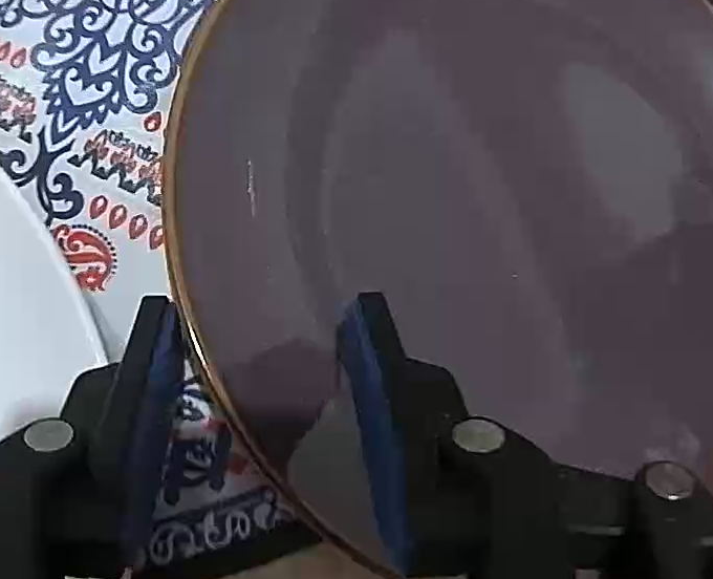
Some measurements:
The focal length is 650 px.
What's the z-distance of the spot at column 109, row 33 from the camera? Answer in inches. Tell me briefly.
Looking through the camera, the spot at column 109, row 33 is about 5.6 in away.
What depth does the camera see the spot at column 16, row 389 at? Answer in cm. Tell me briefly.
The range from the camera to the spot at column 16, row 389 is 12.1 cm.
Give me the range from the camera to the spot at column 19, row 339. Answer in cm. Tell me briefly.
The depth of the spot at column 19, row 339 is 12.2 cm.
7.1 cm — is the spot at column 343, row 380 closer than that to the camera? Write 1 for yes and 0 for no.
0
